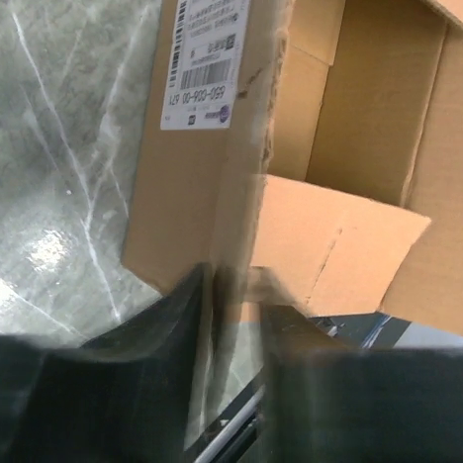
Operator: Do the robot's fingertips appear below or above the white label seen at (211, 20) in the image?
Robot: Below
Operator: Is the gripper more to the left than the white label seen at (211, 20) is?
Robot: No
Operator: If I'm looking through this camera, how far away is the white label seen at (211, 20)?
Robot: 7.1 in
